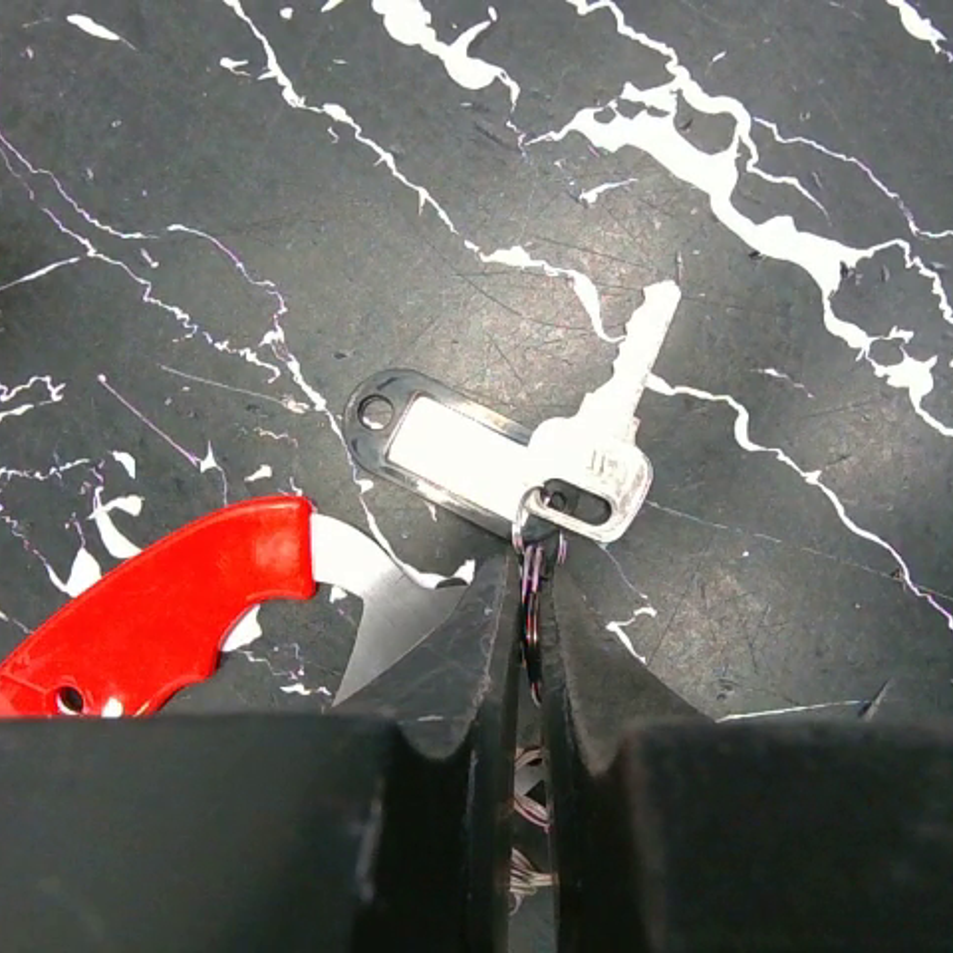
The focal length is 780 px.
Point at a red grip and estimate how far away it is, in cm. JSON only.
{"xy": [141, 636], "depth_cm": 14.9}
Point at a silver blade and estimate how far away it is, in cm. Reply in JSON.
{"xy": [402, 610], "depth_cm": 15.4}
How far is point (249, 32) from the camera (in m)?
0.152
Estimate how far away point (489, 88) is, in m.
0.153
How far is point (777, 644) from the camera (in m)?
0.157
